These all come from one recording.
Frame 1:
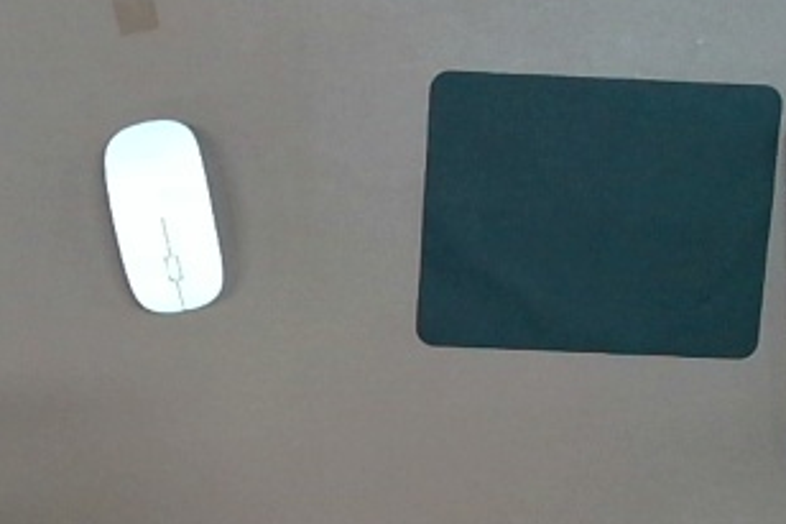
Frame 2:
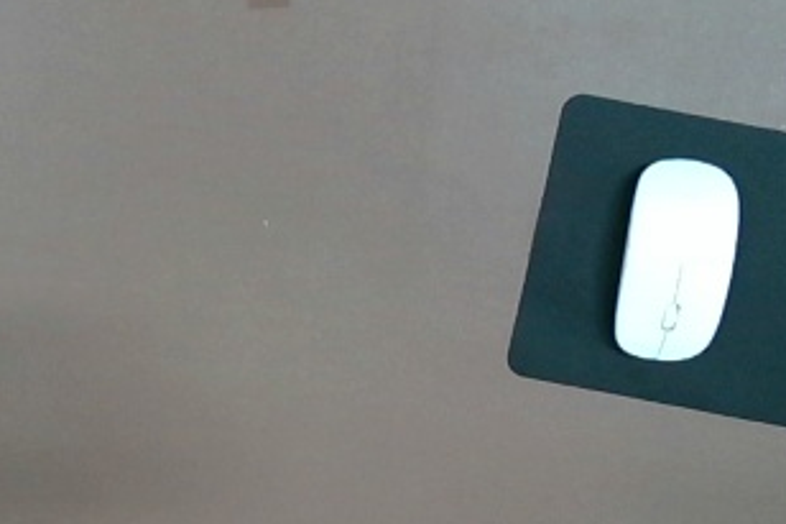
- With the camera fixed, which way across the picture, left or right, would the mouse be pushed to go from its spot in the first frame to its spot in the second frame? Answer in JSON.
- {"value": "right"}
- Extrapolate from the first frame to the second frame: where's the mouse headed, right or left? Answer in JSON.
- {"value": "right"}
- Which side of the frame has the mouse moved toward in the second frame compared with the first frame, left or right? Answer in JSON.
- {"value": "right"}
